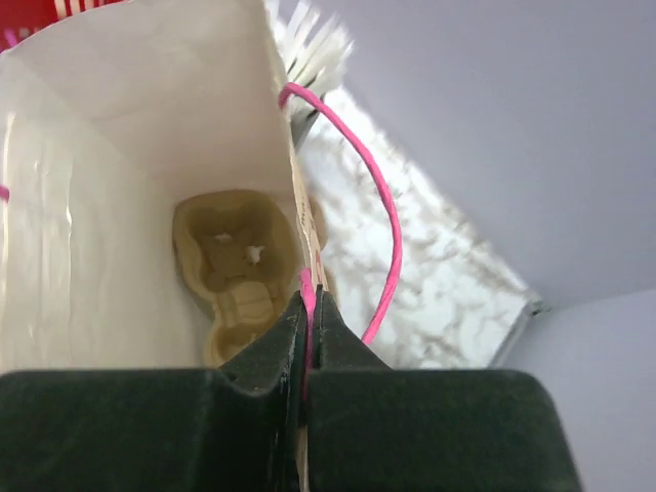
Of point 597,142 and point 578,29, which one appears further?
point 597,142

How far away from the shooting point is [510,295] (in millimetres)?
751

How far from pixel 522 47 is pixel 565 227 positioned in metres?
0.292

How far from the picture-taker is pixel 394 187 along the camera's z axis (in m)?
0.736

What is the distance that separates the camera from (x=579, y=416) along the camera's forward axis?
53.7cm

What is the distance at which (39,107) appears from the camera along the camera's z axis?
0.720 feet

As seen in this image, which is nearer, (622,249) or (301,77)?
(301,77)

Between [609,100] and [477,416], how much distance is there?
0.603 m

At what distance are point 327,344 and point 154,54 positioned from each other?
0.199 m

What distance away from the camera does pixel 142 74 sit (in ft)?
0.743

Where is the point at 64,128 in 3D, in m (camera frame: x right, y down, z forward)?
(-0.159, -0.071, 0.237)

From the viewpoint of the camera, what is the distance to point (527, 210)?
676mm

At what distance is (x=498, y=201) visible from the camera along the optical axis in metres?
0.702

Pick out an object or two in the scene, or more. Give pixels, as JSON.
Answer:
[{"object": "pulp carrier", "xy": [234, 269]}]

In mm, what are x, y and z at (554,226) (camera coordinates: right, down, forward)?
(368, -36, 659)

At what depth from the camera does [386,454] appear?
0.098 ft

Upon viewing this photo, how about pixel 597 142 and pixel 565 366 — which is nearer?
pixel 597 142

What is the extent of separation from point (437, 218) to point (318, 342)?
686mm
